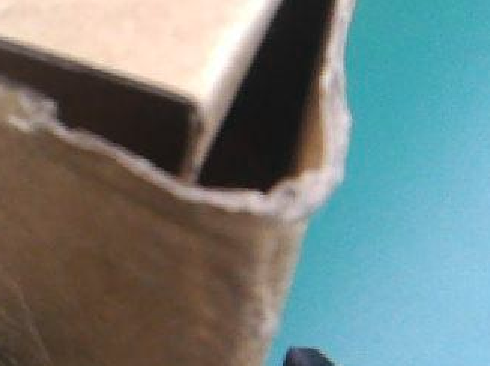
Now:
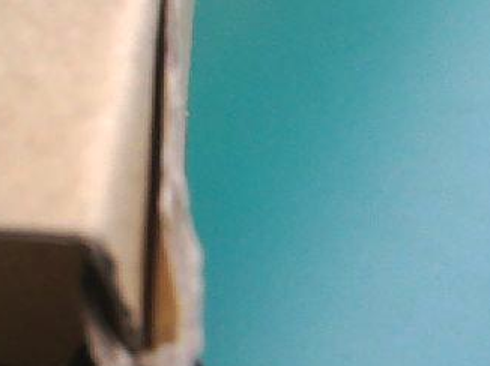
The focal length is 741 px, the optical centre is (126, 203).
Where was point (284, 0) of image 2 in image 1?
[417, 5]
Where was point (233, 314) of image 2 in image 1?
[319, 303]
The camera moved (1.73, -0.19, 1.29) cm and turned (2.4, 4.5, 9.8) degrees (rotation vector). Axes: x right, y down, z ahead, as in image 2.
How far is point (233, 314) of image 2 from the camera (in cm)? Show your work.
In image 1: (319, 303)
Lens distortion: small
With the camera's turn undone = (319, 303) rotated by (-2.4, -4.5, -9.8) degrees = (276, 304)
Parallax in x = 276 - 233 = 43 px
Pixels from centre = 276 - 126 = 150 px
Depth = (focal length * move right - pixels from centre * move ahead) / parallax = (741 * 1.73 - 150 * 1.29) / 43 = (1281.93 - 193.5) / 43 = 1088.43 / 43 = 25.3 cm
